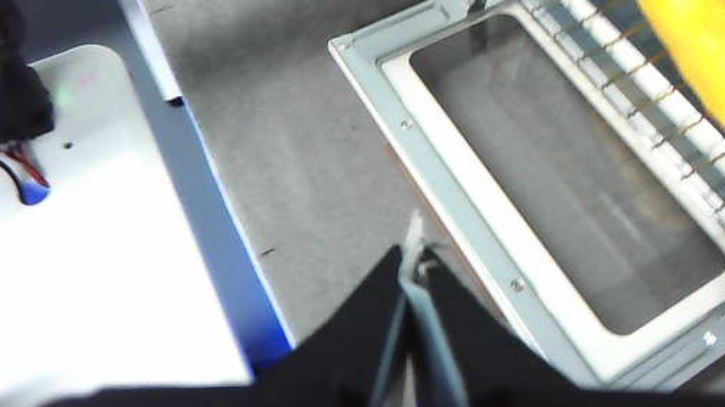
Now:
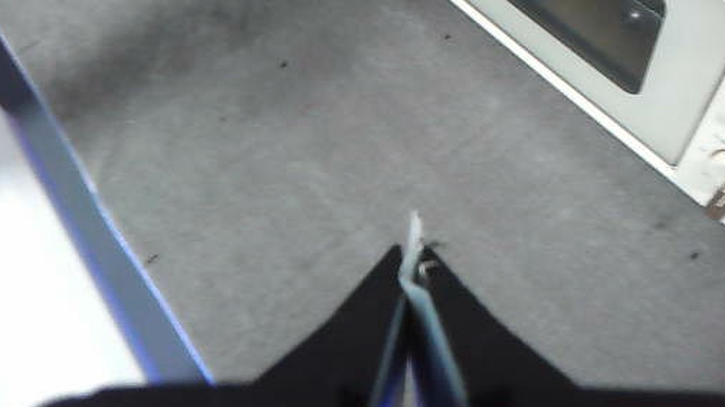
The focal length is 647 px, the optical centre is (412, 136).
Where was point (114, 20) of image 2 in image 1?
[253, 4]
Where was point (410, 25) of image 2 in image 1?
[549, 77]
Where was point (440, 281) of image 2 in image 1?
on the gripper
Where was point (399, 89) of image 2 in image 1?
[531, 138]
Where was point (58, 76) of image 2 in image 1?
[189, 46]
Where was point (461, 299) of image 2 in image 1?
on the gripper
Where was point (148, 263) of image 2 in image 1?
[263, 256]
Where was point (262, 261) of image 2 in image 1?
hidden
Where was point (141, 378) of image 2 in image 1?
[242, 372]
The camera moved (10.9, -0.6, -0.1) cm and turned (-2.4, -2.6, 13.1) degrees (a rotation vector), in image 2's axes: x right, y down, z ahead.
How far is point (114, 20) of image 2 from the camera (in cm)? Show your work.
In image 1: (253, 4)
Lens distortion: small
Corrected for the turn = (253, 4) rotated by (2.4, 2.6, -13.1) degrees = (254, 14)
Disparity in x = 254 - 114 = 140 px
Pixels from centre = 254 - 412 = -158 px
Depth = (focal length × move right - pixels from centre × move ahead) / disparity = (647 × 10.9 - (-158) × (-0.1)) / 140 = (7052.3 - 15.8) / 140 = 7036.5 / 140 = 50.3 cm
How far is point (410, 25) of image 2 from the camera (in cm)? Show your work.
In image 1: (549, 77)
Lens distortion: small
Corrected for the turn = (549, 77) rotated by (2.4, 2.6, -13.1) degrees = (560, 16)
Disparity in x = 560 - 410 = 150 px
Pixels from centre = 560 - 412 = 148 px
Depth = (focal length × move right - pixels from centre × move ahead) / disparity = (647 × 10.9 - 148 × (-0.1)) / 150 = (7052.3 - (-14.8)) / 150 = 7067.1 / 150 = 47.1 cm
